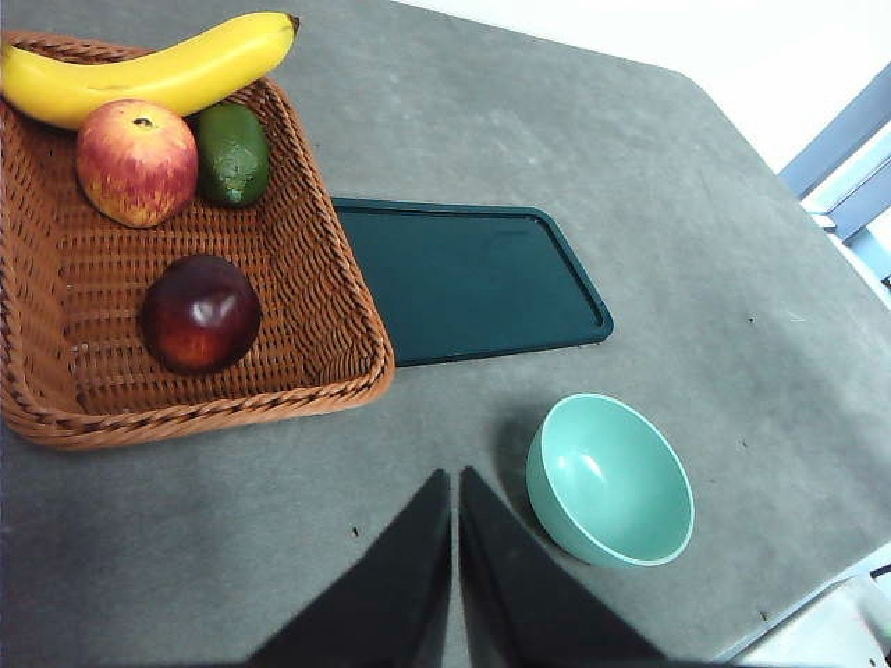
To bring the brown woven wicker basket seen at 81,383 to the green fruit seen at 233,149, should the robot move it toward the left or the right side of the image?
right
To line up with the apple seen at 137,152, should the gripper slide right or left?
left
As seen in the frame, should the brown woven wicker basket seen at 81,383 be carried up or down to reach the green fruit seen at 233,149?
up
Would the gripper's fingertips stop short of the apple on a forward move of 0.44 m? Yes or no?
no
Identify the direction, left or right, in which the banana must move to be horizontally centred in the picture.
right
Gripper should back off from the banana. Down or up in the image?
down
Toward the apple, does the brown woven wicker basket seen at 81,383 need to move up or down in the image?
up
